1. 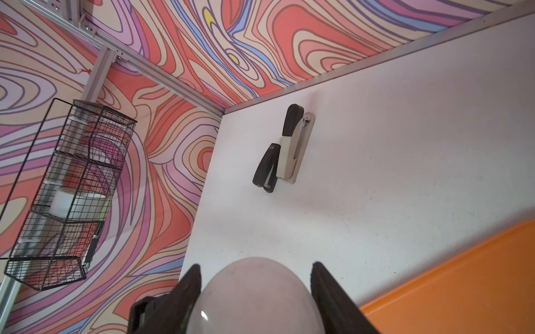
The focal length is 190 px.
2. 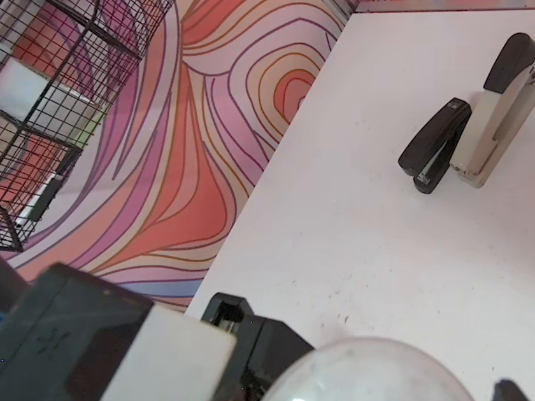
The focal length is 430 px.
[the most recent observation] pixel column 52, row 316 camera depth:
10.8 cm
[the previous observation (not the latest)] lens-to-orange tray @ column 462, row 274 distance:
20.5 cm
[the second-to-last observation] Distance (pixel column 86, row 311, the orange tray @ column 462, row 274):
82.7 cm
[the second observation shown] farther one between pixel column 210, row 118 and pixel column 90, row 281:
Pixel column 210, row 118
